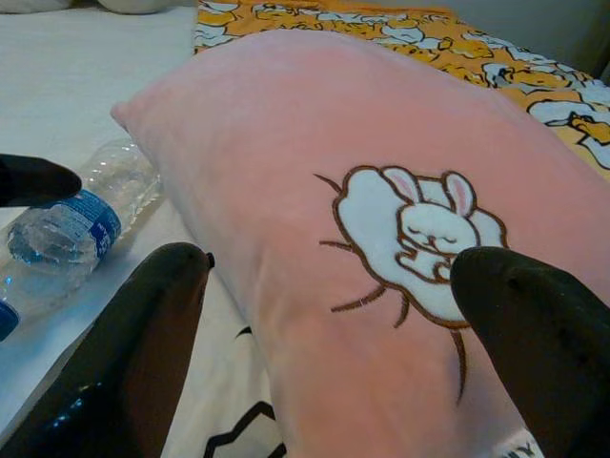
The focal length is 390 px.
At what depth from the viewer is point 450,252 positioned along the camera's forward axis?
0.543 feet

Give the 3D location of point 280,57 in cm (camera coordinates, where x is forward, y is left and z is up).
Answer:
(27.7, 1.9, 12.1)

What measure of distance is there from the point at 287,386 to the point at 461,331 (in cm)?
7.1

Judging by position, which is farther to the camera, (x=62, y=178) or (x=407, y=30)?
(x=407, y=30)

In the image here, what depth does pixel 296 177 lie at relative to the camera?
0.621 feet

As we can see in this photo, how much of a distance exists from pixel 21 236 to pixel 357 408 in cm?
25.3

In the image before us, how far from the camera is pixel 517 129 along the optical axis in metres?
0.225

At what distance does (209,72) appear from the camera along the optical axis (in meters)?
0.296

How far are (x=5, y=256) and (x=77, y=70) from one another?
1.738 feet

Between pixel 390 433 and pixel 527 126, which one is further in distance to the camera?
pixel 527 126

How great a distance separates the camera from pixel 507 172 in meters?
0.197

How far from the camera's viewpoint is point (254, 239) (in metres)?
0.183

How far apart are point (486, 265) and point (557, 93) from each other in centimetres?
75.1

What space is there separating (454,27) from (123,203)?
1.028 metres

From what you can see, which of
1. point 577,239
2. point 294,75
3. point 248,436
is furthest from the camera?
point 294,75

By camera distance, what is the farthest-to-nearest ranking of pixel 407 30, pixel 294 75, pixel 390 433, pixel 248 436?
pixel 407 30 → pixel 294 75 → pixel 248 436 → pixel 390 433

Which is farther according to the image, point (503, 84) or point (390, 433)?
point (503, 84)

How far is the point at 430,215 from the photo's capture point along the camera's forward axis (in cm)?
17.6

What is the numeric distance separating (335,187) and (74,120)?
48.1 cm

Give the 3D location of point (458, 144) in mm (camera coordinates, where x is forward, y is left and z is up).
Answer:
(206, -80, 44)

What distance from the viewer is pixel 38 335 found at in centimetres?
26.6

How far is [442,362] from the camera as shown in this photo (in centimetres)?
14.2

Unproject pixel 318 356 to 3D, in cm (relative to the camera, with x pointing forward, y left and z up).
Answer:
(14.8, -0.4, -4.9)
